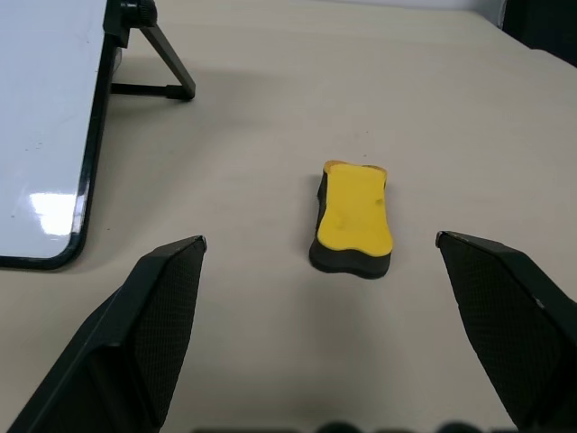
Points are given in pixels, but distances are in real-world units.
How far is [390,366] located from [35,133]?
18.7cm

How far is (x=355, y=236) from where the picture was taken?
170 mm

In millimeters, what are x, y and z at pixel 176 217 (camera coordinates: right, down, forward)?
(-57, 1, 187)

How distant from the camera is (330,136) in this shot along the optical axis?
25.9 centimetres

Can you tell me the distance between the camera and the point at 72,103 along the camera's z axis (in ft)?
0.553

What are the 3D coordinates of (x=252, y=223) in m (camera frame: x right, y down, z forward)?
(-0.017, 0.004, 0.191)

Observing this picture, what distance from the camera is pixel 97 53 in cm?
17.4

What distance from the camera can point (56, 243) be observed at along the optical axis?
155 millimetres

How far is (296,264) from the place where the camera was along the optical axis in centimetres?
17.3

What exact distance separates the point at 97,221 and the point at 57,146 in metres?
0.041

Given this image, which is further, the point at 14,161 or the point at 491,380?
the point at 14,161

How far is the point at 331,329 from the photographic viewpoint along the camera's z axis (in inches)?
5.82

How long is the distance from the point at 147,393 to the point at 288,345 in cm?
8.2

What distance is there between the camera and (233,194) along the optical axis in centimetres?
20.6

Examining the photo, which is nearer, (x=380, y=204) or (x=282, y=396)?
(x=282, y=396)

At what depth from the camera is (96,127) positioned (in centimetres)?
16.7

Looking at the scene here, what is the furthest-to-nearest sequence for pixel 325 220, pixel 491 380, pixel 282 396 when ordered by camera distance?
pixel 325 220
pixel 282 396
pixel 491 380

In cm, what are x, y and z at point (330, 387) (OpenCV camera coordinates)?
(1.7, 6.3, 13.0)

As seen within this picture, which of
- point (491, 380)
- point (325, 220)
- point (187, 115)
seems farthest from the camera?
point (187, 115)

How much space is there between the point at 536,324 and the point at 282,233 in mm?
132

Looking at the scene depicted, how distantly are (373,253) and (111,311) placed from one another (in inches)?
4.87

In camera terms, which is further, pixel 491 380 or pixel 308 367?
pixel 308 367

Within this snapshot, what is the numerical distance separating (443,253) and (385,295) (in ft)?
0.215
